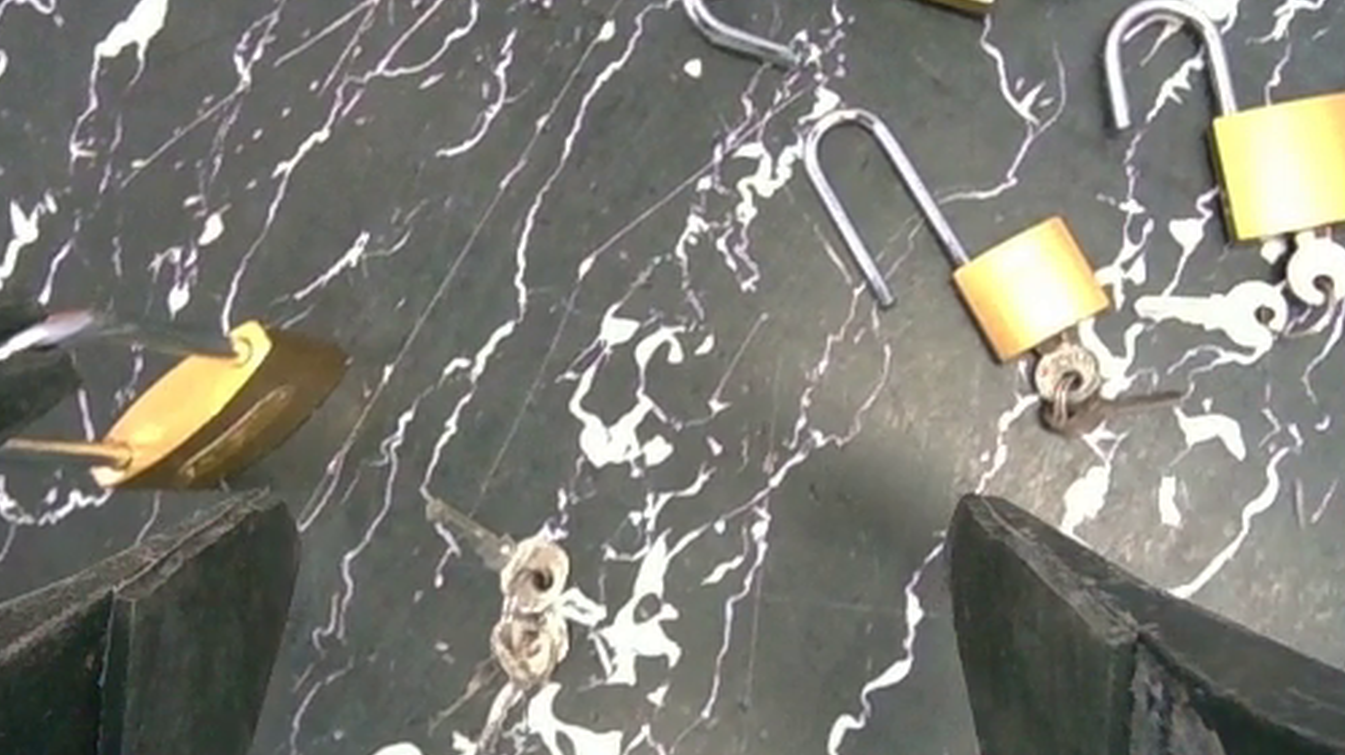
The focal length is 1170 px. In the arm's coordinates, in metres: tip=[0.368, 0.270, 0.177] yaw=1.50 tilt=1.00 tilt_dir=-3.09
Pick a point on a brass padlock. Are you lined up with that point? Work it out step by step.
Brass padlock: pixel (1297, 146)
Where the gripper would land if lowered straight down: (759, 518)
Gap right in the picture ≈ 0.133 m
Gap up in the picture ≈ 0.088 m
Picture right, in the arm's axes = (cos(yaw), sin(yaw)) = (cos(1.50), sin(1.50)) = (0.071, 0.997)
Picture up, in the arm's axes = (-sin(yaw), cos(yaw)) = (-0.997, 0.071)
Move = gap right × picture right + gap up × picture up = 0.133 × (0.071, 0.997) + 0.088 × (-0.997, 0.071) = (-0.078, 0.139) m
New position = tip + move = (0.368, 0.270) + (-0.078, 0.139) = (0.290, 0.409) m
Distance to move = √((-0.078)² + 0.139²) = 0.159 m
Lined up (within 0.02 m)? 0.159 ≥ 0.02, so no
